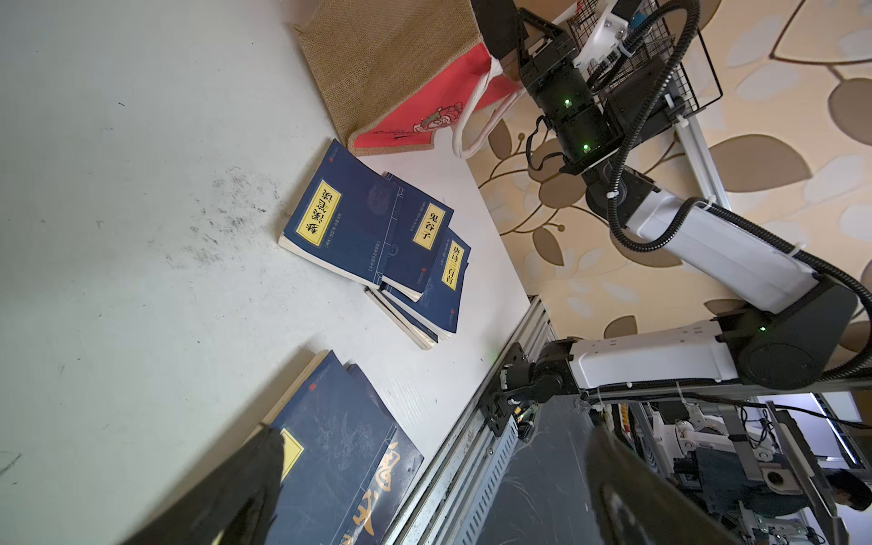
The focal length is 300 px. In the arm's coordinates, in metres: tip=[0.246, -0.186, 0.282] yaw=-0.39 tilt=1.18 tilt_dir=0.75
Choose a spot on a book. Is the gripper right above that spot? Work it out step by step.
Book: pixel (337, 233)
Going straight down, the gripper lands at: (210, 455)
Error right in the image ≈ 0.059 m
Error up in the image ≈ 0.230 m
Image right, in the arm's axes = (cos(yaw), sin(yaw)) = (cos(-0.39), sin(-0.39)) = (0.925, -0.380)
Image up, in the arm's axes = (-sin(yaw), cos(yaw)) = (0.380, 0.925)
Move = error right * image right + error up * image up = 0.059 * (0.925, -0.380) + 0.230 * (0.380, 0.925) = (0.142, 0.190) m
Target = tip + move = (0.246, -0.186) + (0.142, 0.190) = (0.388, 0.004) m
Length of the move = sqrt(0.142^2 + 0.190^2) = 0.237 m
Lined up (within 0.02 m)? 0.237 >= 0.02, so no
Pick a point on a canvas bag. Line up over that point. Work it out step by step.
Canvas bag: pixel (404, 66)
Going straight down, the gripper lands at: (210, 455)
Error right in the image ≈ 0.047 m
Error up in the image ≈ 0.400 m
Image right, in the arm's axes = (cos(yaw), sin(yaw)) = (cos(-0.39), sin(-0.39)) = (0.925, -0.380)
Image up, in the arm's axes = (-sin(yaw), cos(yaw)) = (0.380, 0.925)
Move = error right * image right + error up * image up = 0.047 * (0.925, -0.380) + 0.400 * (0.380, 0.925) = (0.195, 0.352) m
Target = tip + move = (0.246, -0.186) + (0.195, 0.352) = (0.441, 0.166) m
Length of the move = sqrt(0.195^2 + 0.352^2) = 0.402 m
Lined up before the move (within 0.02 m)? 0.402 >= 0.02, so no
